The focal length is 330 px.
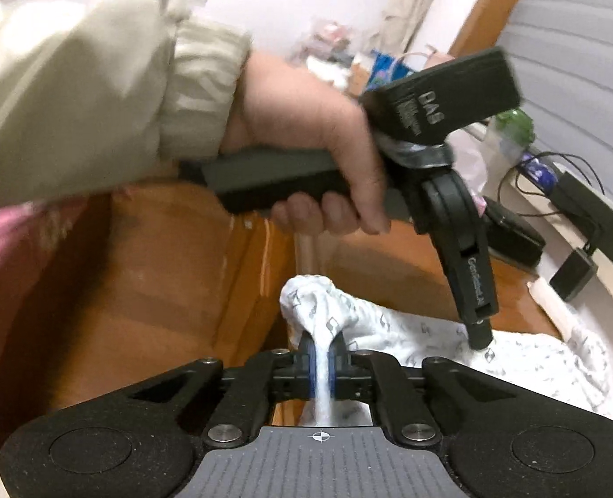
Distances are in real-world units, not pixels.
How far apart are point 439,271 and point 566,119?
55.9cm

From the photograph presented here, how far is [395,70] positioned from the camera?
79.5 cm

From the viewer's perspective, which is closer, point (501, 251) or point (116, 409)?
point (116, 409)

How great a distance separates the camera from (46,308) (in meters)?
0.691

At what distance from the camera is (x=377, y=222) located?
0.176 metres

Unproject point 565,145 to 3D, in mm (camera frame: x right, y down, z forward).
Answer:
(542, -227, 511)

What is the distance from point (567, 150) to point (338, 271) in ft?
2.023

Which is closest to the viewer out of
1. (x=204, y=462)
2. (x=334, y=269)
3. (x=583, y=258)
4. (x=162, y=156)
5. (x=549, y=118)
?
(x=204, y=462)

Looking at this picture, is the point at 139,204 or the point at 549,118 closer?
the point at 549,118

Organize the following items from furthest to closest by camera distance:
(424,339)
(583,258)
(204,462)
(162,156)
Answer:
(583,258) > (424,339) > (162,156) > (204,462)

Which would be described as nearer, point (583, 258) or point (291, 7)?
point (583, 258)

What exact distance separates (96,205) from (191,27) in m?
1.069

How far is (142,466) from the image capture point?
40 mm

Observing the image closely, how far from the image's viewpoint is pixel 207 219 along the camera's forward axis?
1517 mm

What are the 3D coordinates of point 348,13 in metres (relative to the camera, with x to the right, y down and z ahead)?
(0.183, -1.144, 1.281)

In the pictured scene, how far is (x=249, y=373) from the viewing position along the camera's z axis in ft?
0.277

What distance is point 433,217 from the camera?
0.484 feet

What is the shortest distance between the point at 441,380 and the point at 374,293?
0.570ft

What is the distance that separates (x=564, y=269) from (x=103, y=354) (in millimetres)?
1118

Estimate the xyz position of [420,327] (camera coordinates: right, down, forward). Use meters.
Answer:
(0.078, 0.054, 0.212)

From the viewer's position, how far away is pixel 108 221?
1153 mm

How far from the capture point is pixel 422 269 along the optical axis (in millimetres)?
310
